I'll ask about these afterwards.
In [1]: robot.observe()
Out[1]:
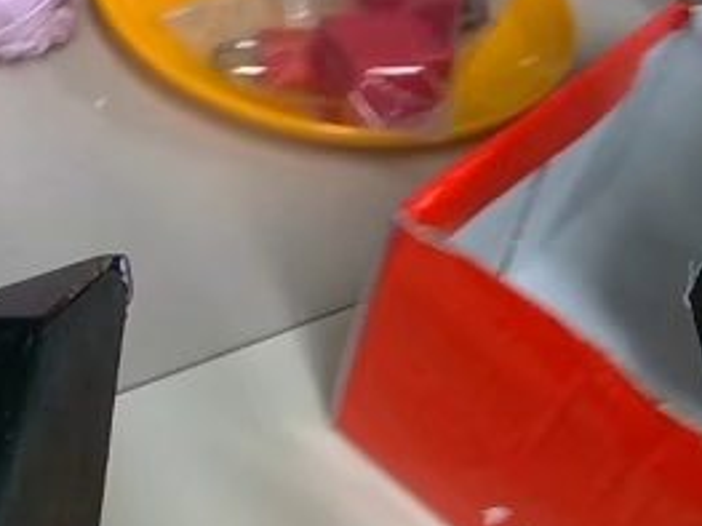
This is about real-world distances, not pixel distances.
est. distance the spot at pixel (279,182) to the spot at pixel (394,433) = 4.7 inches
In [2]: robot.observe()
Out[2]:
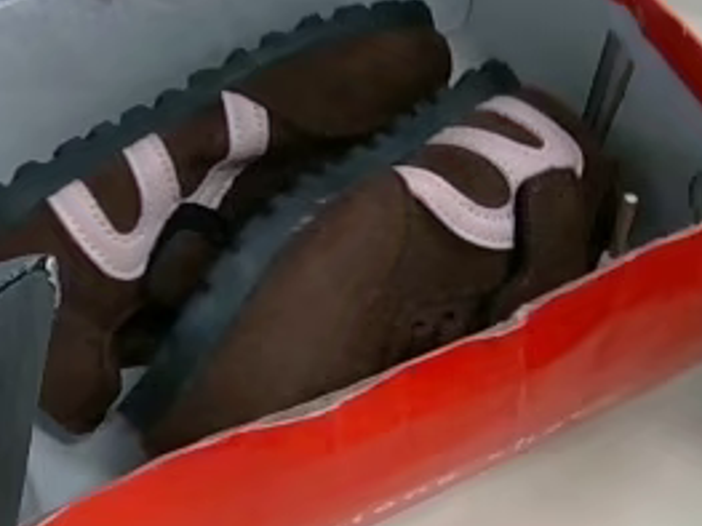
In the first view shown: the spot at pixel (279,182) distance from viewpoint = 14.3 inches
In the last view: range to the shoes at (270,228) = 10.4 inches
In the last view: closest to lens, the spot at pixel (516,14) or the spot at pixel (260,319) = The spot at pixel (260,319)
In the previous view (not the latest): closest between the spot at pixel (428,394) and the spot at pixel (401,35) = The spot at pixel (428,394)
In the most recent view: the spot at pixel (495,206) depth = 10.7 inches
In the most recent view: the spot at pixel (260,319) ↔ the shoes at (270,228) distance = 1.0 inches
